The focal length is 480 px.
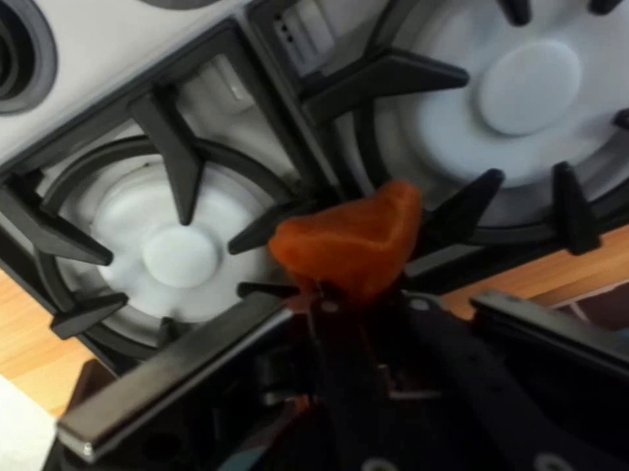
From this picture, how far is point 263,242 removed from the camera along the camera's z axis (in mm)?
177

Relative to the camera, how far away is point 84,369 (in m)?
0.242

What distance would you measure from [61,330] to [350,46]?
0.161 meters

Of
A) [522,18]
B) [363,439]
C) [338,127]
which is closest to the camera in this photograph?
[363,439]

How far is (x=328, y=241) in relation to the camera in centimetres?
13.3

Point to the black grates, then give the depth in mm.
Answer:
(169, 157), 155 mm

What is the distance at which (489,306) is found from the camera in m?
0.130

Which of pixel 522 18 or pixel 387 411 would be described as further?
pixel 522 18

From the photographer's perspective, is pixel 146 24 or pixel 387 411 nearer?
pixel 387 411

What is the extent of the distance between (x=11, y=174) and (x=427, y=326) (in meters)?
0.151

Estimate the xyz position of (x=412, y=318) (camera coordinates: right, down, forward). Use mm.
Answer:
(24, 20, 120)

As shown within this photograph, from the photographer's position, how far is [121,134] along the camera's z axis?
16.4 cm

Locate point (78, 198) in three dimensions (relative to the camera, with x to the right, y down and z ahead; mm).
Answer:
(-90, -14, 176)

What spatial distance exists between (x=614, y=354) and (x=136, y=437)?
98 mm

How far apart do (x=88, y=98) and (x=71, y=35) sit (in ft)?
0.066

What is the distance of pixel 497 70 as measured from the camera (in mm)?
155

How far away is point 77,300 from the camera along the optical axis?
7.78 inches

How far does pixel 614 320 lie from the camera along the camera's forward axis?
227 millimetres

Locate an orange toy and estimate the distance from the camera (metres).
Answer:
(356, 243), 0.131 metres
